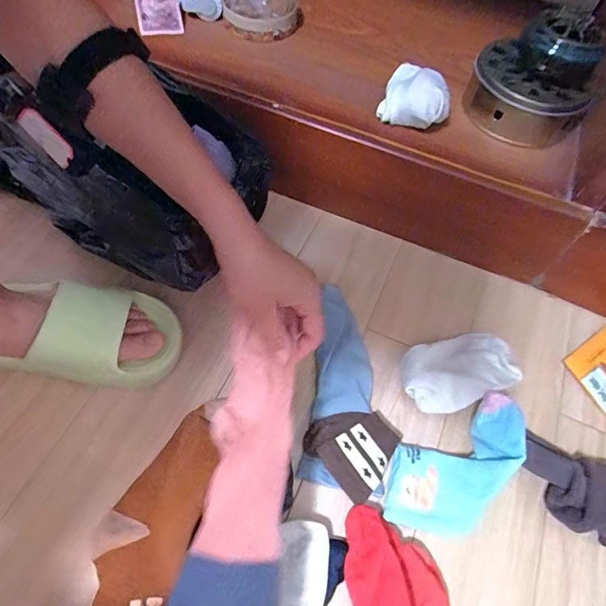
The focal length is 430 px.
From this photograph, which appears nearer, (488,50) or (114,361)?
(114,361)

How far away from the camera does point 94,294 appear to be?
0.469 meters

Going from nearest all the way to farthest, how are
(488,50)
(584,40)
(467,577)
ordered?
(467,577) → (584,40) → (488,50)

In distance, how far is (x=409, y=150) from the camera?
1.669ft

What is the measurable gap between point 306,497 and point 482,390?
220 mm

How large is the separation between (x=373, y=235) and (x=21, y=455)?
19.80 inches

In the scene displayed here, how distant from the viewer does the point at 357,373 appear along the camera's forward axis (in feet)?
1.635

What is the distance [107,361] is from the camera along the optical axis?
0.449 metres

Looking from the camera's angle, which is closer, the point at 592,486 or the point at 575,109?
the point at 592,486

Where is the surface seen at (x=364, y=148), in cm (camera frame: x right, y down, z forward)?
(7.5, -18.6, 51.8)

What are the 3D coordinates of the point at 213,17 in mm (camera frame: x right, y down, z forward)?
(-123, -392, 588)

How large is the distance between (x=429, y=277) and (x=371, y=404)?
22.8 centimetres

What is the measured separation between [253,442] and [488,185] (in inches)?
15.18

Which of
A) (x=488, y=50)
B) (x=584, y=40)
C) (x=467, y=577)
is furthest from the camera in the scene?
(x=488, y=50)

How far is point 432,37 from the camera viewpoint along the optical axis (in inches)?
25.41

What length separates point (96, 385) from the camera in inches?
18.54

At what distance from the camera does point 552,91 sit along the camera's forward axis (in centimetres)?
49.9

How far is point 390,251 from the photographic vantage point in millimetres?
632

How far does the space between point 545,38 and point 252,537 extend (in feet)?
1.959

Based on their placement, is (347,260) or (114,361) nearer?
(114,361)

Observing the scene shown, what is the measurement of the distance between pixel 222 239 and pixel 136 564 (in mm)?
298

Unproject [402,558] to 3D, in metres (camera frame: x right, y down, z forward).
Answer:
(0.093, 0.239, 0.401)

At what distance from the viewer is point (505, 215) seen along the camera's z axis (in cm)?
52.3
